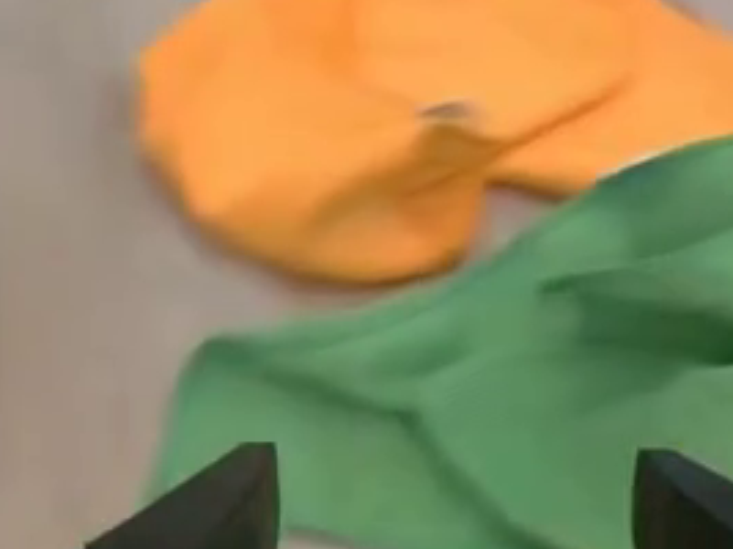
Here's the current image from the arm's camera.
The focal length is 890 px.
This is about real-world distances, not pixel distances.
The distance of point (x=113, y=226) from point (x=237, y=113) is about 2.5 inches.
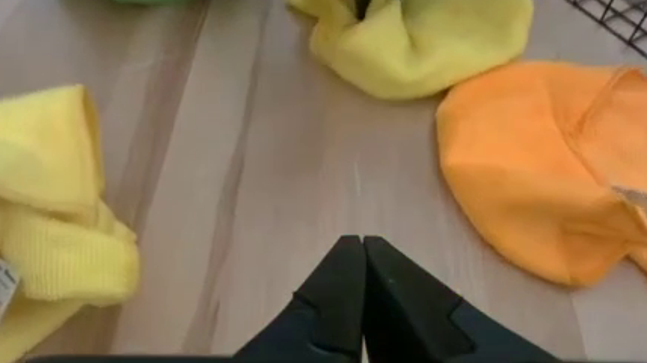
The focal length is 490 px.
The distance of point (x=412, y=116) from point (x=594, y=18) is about 7.9 inches.
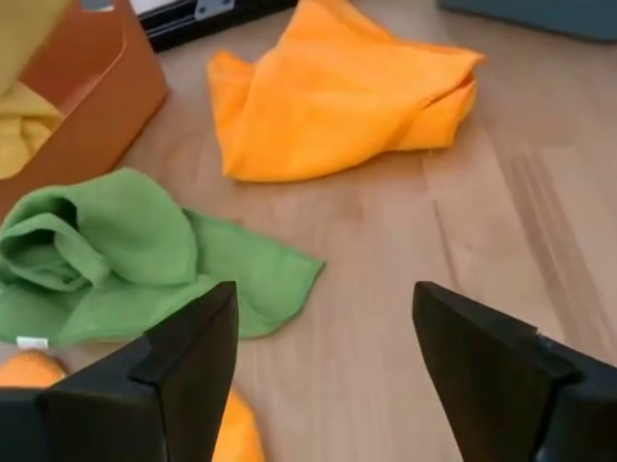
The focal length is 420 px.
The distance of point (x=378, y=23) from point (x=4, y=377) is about 17.4 inches.
